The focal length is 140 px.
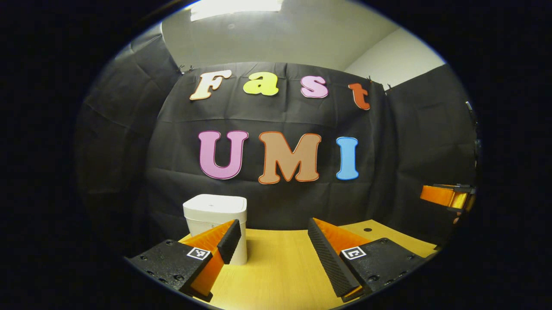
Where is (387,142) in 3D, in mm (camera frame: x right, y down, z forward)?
(739, -108, 674)

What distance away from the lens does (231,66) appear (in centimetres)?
79.1

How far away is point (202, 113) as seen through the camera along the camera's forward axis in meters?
0.72

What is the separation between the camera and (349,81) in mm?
740

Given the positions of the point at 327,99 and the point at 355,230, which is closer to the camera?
the point at 355,230

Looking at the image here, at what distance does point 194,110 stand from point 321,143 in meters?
0.82

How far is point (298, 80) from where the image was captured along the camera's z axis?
2.496ft

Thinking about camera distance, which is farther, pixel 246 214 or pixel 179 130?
pixel 179 130

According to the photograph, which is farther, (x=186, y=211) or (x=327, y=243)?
(x=186, y=211)

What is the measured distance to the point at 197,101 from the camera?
72.8 cm

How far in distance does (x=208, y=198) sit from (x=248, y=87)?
29.47 inches

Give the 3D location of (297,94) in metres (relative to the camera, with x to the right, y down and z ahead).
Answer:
(0.134, -0.438, 0.750)

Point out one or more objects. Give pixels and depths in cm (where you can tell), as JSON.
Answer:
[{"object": "white garbage bin", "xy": [214, 217], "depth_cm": 30.8}, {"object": "light wooden desk", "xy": [276, 267]}]

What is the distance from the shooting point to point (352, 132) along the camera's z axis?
718mm

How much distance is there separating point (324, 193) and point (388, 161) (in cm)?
50.6

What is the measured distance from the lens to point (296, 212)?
0.70 metres

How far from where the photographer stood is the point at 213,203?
38.6cm

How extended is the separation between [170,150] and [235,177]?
1.589 feet
